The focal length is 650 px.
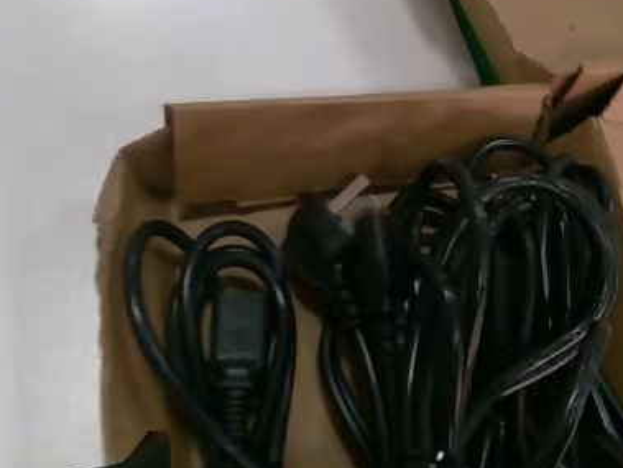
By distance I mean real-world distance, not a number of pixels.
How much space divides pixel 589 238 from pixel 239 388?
0.15 metres

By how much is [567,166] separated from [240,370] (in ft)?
0.54

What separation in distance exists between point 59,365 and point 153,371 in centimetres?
5.8

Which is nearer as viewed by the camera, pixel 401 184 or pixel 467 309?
pixel 467 309

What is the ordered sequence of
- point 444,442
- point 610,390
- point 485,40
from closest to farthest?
point 444,442, point 610,390, point 485,40

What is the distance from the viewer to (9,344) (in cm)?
26.7

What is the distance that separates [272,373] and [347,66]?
17.4cm

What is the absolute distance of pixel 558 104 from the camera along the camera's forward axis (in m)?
0.30

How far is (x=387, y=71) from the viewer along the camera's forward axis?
345 millimetres

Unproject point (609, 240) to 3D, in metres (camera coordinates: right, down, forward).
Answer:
(0.113, 0.002, 0.242)

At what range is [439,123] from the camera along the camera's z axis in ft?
0.94

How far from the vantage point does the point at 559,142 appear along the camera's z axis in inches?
12.32

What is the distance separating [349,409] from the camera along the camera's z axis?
0.26 meters

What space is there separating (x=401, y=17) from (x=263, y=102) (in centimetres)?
14.4

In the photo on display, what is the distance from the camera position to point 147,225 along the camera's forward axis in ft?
0.84

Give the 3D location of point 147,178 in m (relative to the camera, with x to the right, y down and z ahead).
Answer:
(-0.069, -0.024, 0.271)

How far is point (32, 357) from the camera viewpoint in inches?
10.48

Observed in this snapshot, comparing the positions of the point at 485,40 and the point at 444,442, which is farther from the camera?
the point at 485,40

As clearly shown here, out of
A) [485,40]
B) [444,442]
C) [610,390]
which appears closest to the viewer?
[444,442]

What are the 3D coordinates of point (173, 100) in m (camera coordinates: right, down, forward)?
(-0.069, -0.067, 0.321)

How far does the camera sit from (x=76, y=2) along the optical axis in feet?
1.11

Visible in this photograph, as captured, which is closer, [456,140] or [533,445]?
[533,445]

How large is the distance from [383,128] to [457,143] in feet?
0.14
